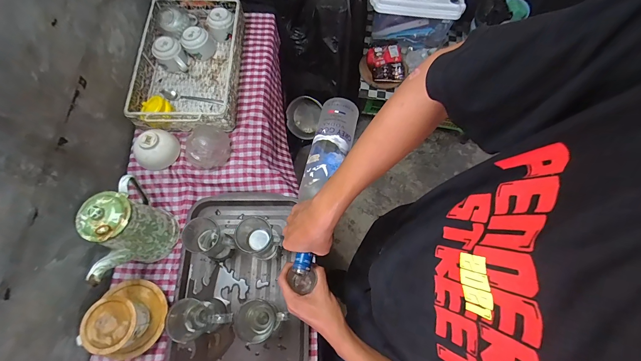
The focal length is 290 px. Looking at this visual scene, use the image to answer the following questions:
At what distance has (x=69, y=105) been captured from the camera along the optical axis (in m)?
0.602

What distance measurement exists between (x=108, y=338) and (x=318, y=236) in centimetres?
47.6

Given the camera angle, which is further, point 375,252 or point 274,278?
point 274,278

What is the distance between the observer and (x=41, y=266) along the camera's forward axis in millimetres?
533

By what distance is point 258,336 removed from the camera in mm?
577

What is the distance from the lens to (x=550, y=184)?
8.76 inches

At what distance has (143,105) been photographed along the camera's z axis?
78.2 cm

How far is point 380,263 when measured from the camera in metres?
0.418

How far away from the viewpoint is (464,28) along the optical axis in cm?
149.8

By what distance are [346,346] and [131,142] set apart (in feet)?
2.422

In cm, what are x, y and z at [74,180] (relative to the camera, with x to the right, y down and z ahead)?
(-51.1, 0.0, 61.1)

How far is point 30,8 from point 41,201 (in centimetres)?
33.9

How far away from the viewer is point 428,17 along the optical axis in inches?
50.14

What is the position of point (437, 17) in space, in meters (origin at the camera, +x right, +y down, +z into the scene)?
(0.506, -0.706, 1.271)

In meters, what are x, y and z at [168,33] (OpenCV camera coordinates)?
(-0.452, -0.437, 0.877)

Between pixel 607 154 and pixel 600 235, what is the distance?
55mm

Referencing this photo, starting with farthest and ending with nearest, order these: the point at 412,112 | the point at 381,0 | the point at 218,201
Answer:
the point at 381,0
the point at 218,201
the point at 412,112

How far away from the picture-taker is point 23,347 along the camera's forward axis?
1.675ft

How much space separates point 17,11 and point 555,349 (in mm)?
824

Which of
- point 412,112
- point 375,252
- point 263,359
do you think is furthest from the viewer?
point 263,359

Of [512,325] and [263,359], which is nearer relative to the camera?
[512,325]

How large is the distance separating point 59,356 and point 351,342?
58.8 cm

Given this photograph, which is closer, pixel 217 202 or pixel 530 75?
pixel 530 75
